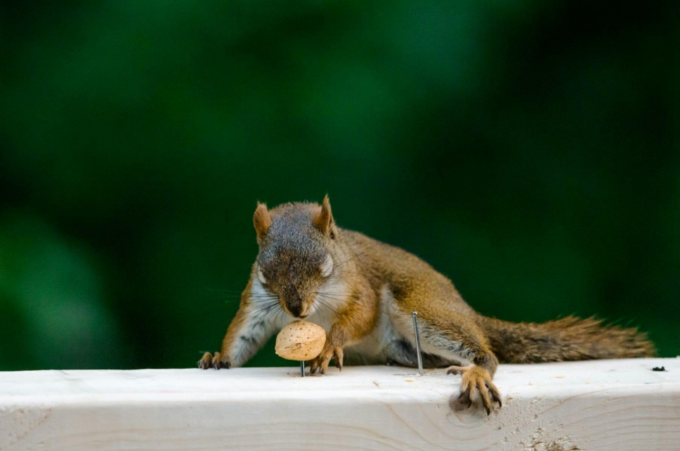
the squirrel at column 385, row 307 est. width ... 6 centimetres.
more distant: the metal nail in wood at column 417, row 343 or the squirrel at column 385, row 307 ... The squirrel.
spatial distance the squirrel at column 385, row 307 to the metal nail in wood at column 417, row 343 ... 9 centimetres.
